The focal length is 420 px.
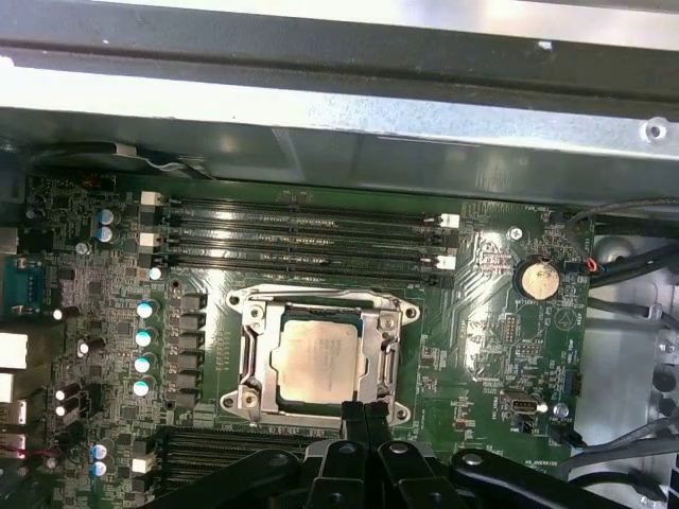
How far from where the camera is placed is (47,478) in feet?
0.744

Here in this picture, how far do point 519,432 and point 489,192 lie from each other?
0.134m

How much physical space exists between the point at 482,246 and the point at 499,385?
76 mm

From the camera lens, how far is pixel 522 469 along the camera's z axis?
0.338ft

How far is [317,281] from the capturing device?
0.223m

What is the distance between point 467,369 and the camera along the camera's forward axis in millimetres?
227

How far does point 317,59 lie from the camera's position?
71mm

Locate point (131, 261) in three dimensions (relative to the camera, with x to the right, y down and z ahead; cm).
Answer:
(-10.9, 0.1, 22.2)

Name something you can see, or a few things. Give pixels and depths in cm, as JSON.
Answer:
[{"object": "cpu cover", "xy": [319, 302], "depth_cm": 22.2}]

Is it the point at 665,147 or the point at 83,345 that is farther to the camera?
the point at 83,345

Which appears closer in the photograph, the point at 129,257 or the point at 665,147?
the point at 665,147

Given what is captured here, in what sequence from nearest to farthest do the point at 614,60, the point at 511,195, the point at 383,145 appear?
1. the point at 614,60
2. the point at 383,145
3. the point at 511,195

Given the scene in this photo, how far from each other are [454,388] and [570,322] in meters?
0.072

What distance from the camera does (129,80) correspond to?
2.83 inches

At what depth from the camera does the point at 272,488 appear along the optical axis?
0.329 ft

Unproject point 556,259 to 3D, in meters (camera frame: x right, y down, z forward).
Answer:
(0.118, 0.000, 0.225)

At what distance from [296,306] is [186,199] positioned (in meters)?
0.080

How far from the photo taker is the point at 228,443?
22.5 centimetres
